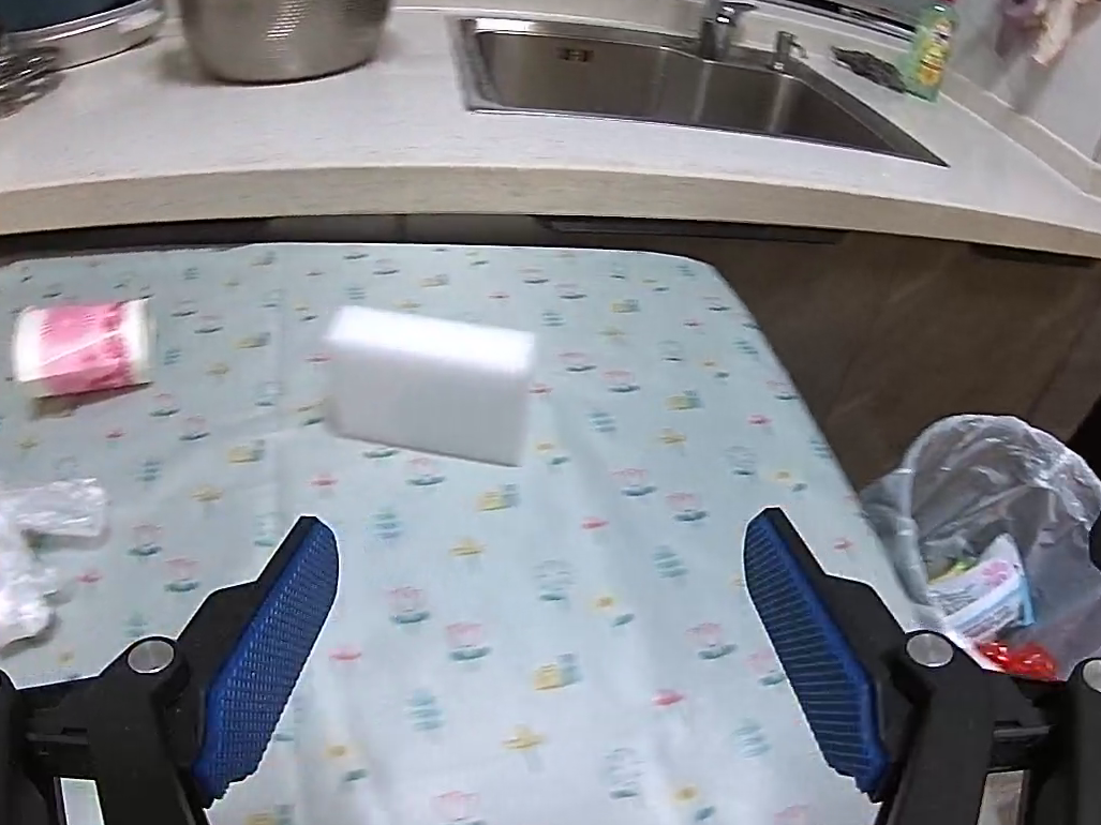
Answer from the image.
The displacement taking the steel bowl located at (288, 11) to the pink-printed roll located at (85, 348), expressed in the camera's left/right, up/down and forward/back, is 3.0cm to the left, 31.4cm down and 21.4cm back.
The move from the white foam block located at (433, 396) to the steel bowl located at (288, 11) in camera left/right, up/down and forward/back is 18.3cm to the left, 33.6cm up and 21.8cm forward.
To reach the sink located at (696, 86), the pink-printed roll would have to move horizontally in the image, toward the right.
